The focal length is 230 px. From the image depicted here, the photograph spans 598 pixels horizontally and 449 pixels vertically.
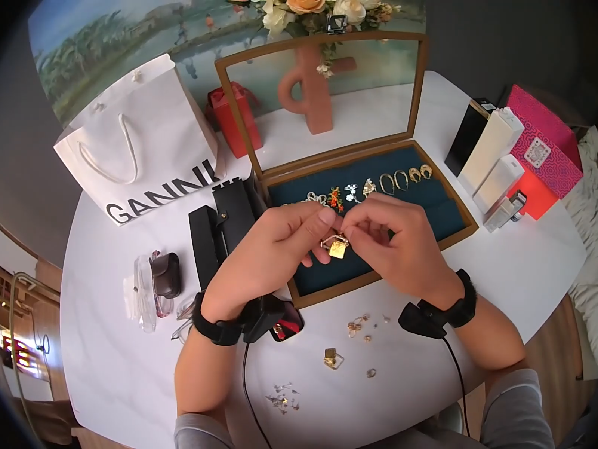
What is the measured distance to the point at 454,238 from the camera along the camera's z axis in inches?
13.74

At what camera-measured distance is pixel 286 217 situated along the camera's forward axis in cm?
20.8

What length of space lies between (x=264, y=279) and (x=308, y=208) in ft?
0.262

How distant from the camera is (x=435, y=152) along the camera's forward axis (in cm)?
46.2

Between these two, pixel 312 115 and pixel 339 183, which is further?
pixel 312 115

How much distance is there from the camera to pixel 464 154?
1.209ft

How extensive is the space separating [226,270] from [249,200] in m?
0.243

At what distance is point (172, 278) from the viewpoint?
36.5 centimetres

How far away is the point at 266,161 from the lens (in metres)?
0.504

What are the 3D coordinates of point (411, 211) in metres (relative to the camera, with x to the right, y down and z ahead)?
(0.101, -0.012, 0.190)

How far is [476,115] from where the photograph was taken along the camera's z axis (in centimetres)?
28.7

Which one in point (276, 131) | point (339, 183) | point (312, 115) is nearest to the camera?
point (339, 183)

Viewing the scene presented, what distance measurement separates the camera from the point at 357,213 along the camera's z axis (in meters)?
0.220

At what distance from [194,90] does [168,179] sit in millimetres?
268

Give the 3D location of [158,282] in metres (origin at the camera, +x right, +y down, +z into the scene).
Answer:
(-0.261, 0.107, 0.359)

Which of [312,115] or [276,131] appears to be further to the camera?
[276,131]

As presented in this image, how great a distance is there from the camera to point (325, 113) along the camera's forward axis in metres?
0.487

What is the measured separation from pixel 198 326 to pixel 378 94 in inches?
26.09

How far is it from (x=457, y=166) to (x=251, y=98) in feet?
1.623

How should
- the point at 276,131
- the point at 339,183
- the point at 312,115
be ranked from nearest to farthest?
the point at 339,183 → the point at 312,115 → the point at 276,131

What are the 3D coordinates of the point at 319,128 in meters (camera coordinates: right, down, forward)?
(0.048, -0.234, 0.526)

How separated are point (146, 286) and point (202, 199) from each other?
0.229 metres
